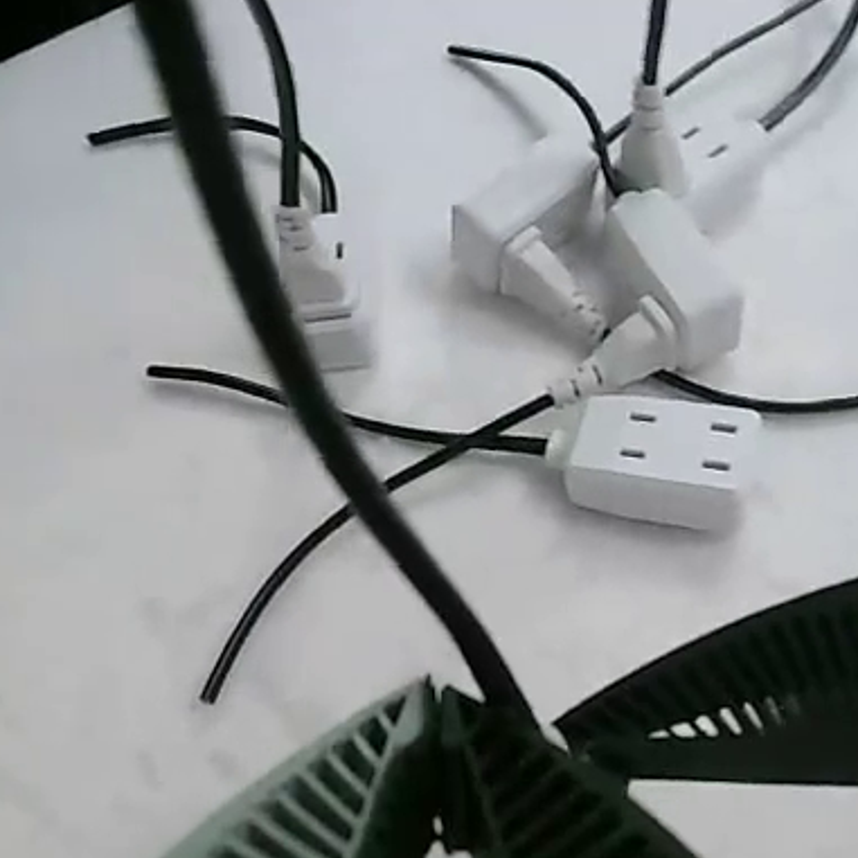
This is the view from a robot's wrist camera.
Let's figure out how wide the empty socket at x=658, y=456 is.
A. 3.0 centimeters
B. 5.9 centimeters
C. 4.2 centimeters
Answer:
A.
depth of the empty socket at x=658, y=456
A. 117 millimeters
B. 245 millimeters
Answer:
B.
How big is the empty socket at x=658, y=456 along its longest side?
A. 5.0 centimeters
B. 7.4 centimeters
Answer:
A.
